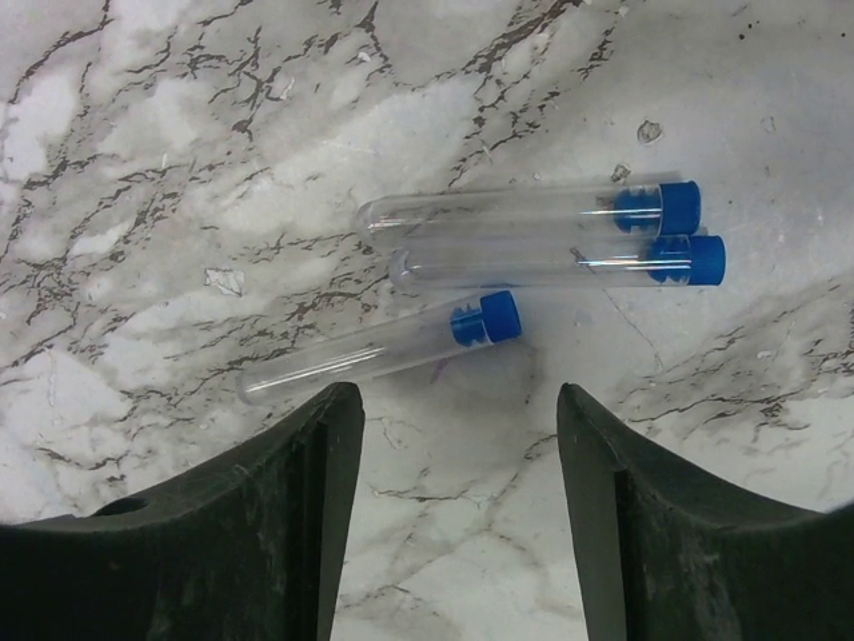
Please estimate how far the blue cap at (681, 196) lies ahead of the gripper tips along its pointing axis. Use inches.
1.1 in
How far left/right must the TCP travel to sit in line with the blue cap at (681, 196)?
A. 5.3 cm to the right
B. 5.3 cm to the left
A.
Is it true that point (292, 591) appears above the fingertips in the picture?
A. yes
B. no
B.
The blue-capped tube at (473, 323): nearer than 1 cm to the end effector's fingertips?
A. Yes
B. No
B.
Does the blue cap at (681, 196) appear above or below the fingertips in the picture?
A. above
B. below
A.
